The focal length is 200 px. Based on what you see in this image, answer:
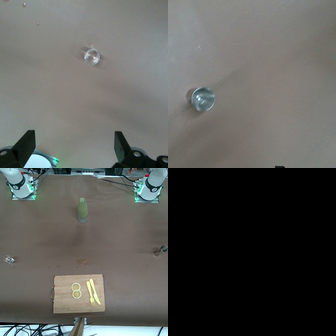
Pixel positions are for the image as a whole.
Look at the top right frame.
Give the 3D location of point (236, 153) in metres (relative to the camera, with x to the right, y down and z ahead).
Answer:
(-0.044, 0.196, 0.543)

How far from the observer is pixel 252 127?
1.851ft

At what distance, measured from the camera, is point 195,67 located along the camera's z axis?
0.494 metres

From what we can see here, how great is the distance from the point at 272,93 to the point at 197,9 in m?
0.309

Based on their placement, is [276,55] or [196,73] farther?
[276,55]

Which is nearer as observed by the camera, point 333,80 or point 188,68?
point 188,68

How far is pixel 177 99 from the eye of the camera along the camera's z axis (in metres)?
0.473

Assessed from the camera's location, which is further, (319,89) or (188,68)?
(319,89)

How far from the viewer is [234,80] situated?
1.774 ft

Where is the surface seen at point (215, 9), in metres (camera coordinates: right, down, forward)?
(-0.096, -0.195, 0.516)

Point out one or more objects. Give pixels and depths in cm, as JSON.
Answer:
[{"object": "metal measuring cup", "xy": [203, 98], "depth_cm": 39.4}]

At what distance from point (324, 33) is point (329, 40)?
0.100ft

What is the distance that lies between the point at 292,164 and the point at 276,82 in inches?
10.45

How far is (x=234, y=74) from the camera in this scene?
54.0 cm

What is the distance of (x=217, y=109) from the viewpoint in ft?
1.704

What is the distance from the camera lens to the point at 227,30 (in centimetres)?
53.0

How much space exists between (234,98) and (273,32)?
0.226 m

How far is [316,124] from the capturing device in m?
0.667
